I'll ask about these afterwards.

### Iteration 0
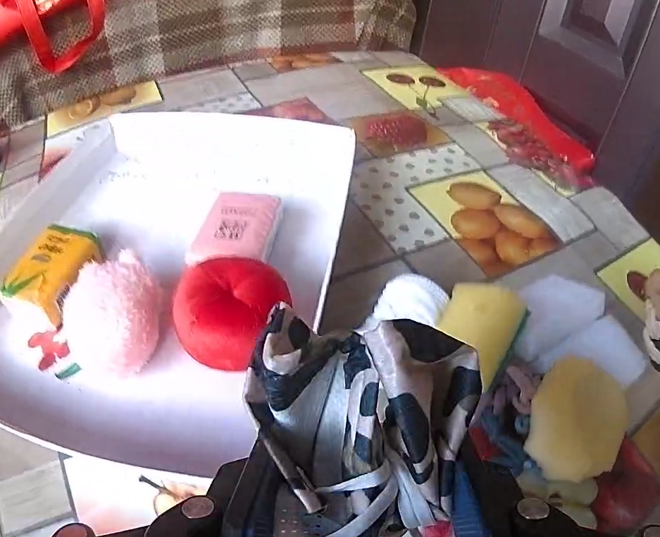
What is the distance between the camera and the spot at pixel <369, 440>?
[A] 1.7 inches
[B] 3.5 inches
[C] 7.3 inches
B
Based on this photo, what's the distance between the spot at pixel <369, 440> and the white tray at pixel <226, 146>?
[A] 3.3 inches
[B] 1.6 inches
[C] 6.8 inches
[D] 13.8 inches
D
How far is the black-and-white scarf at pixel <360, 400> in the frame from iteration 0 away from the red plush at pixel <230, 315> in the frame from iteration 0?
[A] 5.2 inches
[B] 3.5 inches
A

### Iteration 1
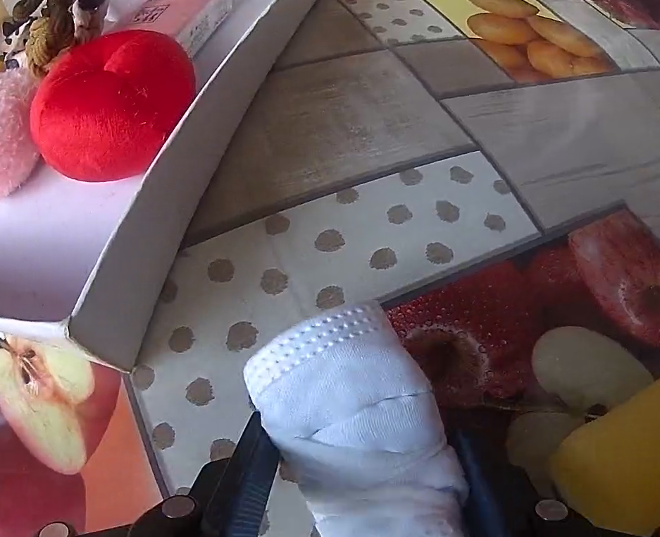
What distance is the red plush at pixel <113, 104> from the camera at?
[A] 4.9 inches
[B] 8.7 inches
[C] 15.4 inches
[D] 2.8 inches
A
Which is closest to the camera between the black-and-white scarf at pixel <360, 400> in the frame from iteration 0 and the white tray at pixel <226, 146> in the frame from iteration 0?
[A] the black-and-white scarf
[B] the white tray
A
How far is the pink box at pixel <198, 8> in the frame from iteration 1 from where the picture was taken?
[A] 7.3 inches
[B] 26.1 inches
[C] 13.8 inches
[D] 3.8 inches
A
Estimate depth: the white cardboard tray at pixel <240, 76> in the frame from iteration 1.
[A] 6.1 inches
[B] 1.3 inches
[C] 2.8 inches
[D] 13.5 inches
A
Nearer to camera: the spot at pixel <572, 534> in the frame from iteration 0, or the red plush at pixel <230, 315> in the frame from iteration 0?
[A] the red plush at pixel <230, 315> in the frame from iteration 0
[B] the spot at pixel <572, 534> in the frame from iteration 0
B
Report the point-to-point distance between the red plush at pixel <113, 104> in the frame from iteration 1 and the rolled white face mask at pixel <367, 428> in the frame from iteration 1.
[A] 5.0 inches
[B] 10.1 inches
A
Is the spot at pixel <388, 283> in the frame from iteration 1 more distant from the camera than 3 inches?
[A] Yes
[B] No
A
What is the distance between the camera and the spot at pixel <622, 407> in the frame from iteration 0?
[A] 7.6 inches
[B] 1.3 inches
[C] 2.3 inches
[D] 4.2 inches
A
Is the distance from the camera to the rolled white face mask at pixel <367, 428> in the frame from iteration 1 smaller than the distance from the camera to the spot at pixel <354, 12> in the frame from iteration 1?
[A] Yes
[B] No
A
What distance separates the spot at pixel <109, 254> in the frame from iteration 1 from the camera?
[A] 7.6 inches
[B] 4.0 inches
B
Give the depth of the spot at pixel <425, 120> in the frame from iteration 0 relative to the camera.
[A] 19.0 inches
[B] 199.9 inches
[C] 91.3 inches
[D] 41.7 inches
A
